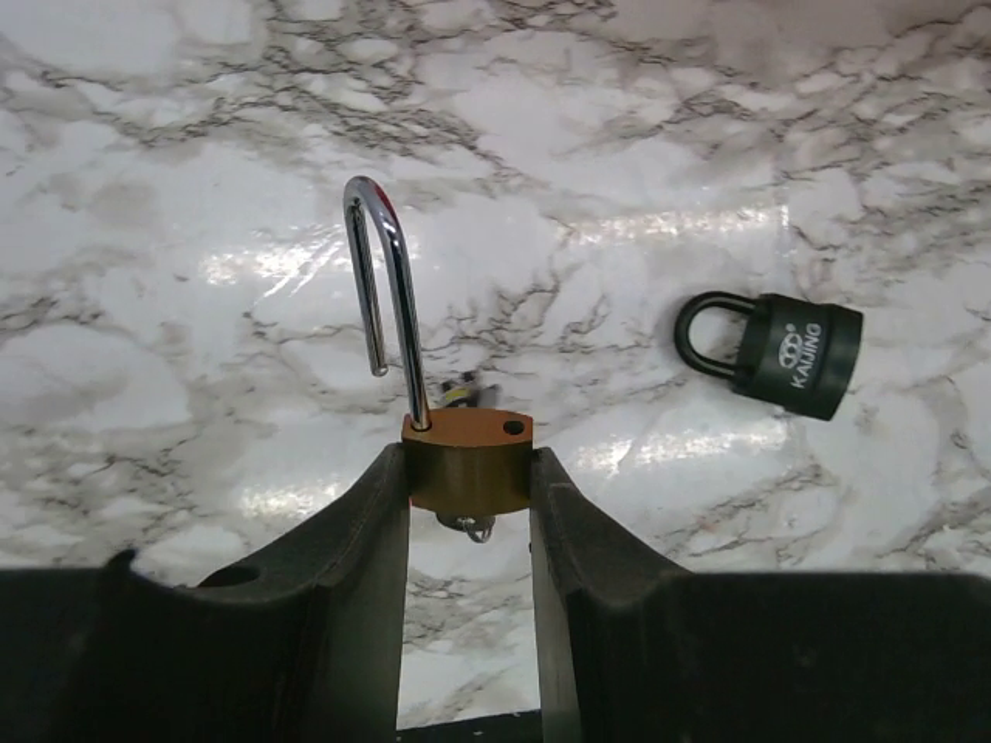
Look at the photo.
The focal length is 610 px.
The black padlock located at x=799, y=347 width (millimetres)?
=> 51 mm
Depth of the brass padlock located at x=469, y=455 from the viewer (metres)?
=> 0.132 m
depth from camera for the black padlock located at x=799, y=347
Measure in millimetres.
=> 290 mm
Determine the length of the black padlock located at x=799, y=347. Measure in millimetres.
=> 88 mm
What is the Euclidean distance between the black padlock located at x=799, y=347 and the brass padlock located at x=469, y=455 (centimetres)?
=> 22.0 cm
